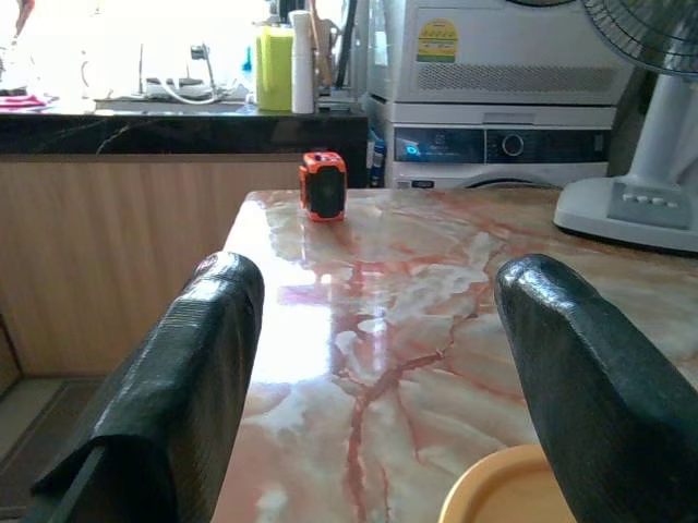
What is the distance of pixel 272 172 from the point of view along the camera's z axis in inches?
39.52

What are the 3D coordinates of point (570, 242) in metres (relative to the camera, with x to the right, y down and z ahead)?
(0.267, -0.023, 0.541)

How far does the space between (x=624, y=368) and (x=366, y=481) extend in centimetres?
19.8

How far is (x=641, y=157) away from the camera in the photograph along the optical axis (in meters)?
0.62

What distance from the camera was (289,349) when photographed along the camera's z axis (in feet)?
1.08

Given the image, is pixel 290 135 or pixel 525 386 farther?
pixel 290 135

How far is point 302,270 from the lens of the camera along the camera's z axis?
0.45 metres

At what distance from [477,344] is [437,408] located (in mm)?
80

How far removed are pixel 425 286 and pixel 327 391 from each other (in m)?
0.17

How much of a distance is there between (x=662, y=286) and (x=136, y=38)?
4.531ft

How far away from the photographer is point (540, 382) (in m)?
0.08

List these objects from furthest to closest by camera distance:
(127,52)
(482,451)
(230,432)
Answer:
1. (127,52)
2. (482,451)
3. (230,432)

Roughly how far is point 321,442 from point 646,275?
0.40 metres

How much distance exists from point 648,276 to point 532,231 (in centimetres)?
14.4

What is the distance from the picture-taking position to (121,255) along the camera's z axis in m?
1.11

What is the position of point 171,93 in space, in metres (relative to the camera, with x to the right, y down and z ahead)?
(-0.506, -0.468, 1.220)

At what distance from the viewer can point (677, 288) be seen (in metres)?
0.44

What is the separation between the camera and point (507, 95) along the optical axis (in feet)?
2.58

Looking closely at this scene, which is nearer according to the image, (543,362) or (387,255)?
(543,362)

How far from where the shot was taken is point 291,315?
14.58 inches

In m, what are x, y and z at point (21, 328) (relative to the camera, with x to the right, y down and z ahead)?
(-0.911, 0.185, 1.198)

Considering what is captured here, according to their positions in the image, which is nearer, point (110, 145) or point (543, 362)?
point (543, 362)

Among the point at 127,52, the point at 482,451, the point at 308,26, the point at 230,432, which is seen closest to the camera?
the point at 230,432
